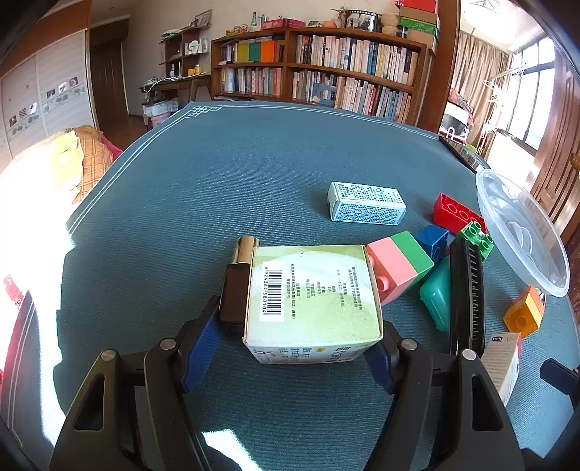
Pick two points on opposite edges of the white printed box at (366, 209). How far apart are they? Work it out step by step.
Real span ~ 3.2 cm
Edge pixels: (365, 223), (368, 185)
Span in pixels = sqrt((368 - 365)**2 + (223 - 185)**2) = 38 px
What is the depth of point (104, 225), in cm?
16.2
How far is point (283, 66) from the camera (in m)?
1.06
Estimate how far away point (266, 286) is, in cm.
8.8
